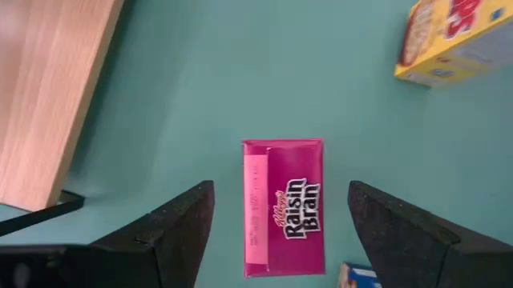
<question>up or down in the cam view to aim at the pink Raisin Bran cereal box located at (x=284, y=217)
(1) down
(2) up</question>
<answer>1</answer>
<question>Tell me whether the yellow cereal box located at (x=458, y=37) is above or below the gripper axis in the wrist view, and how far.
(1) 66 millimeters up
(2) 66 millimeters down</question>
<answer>1</answer>
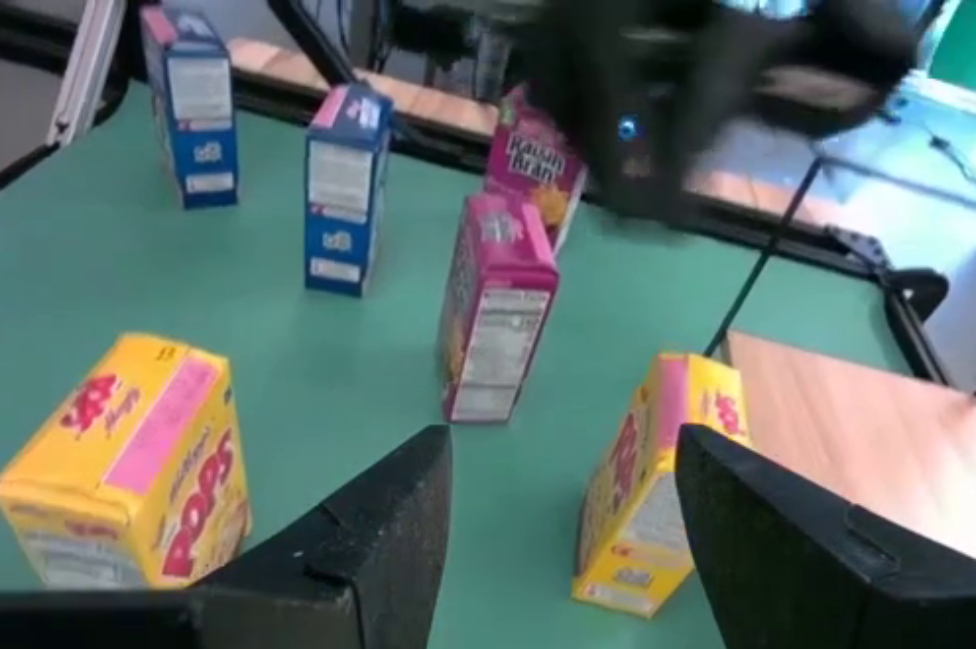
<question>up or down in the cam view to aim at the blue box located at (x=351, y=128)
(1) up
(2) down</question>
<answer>1</answer>
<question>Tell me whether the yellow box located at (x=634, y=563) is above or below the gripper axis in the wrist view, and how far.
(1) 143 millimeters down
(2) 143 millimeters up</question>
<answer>1</answer>
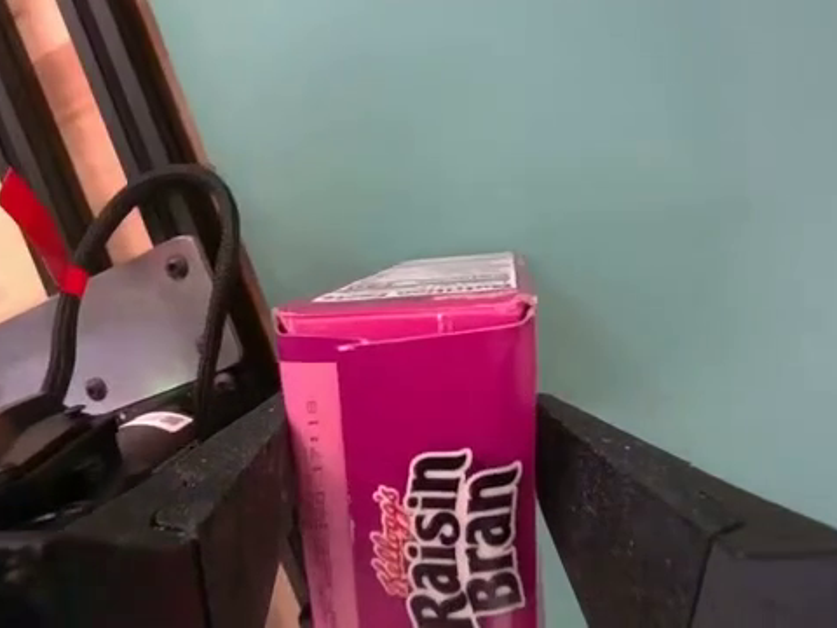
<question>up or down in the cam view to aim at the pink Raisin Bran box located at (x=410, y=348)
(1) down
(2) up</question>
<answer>2</answer>
